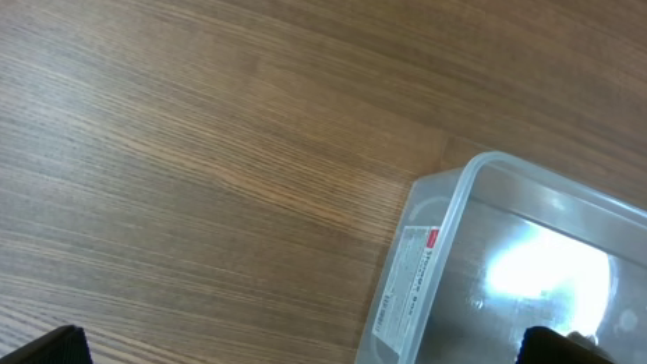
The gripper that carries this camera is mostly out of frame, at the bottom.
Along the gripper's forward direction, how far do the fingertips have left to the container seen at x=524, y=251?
24.8 cm in the pointing direction.

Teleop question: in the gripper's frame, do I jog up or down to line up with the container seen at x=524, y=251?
Move down.

